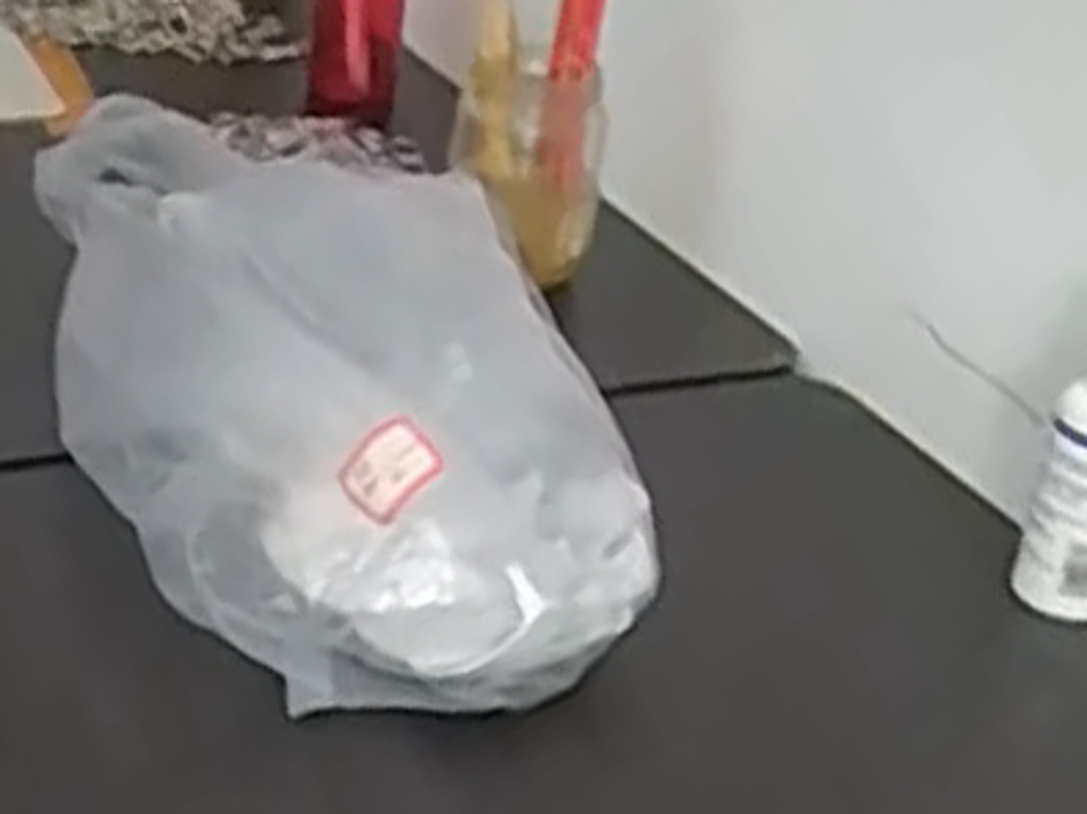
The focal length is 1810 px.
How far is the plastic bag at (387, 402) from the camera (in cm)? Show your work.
Endpoints: (141, 97), (505, 712)
Real size ≈ 28.3 cm
Size in the image = √((505 − 141)² + (712 − 97)²) = 715 px
Distance = focal length × real size ÷ size in the image = 1810 × 28.3 ÷ 715 = 71.6 cm
